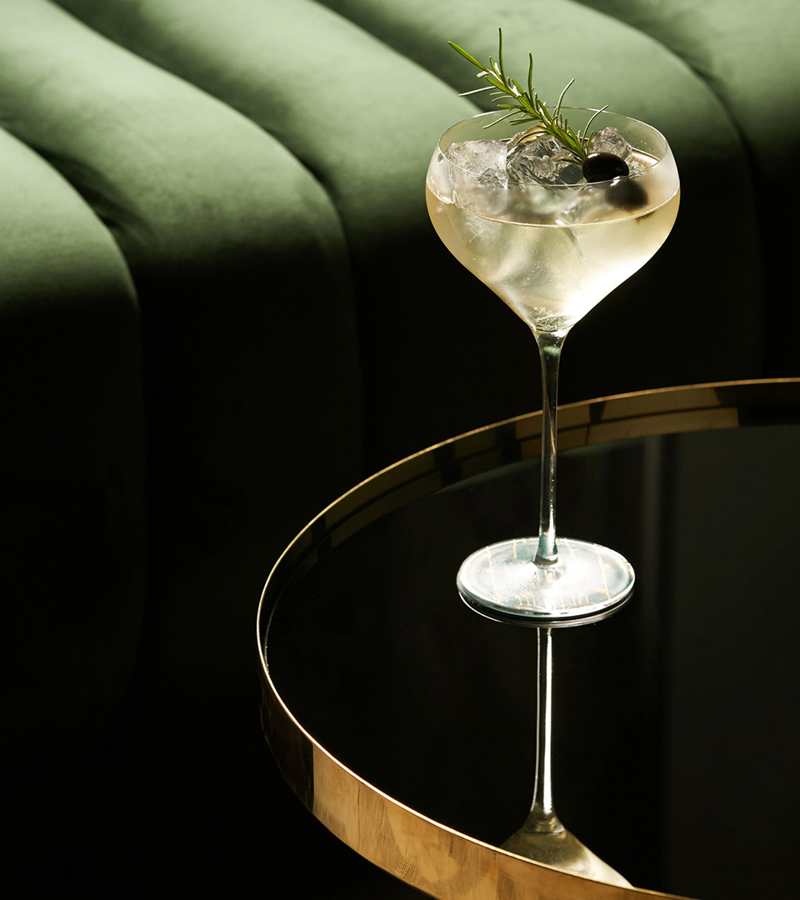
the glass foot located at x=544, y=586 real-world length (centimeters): 7.6
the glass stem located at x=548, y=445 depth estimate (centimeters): 76.4
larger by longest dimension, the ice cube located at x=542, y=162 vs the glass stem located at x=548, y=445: glass stem
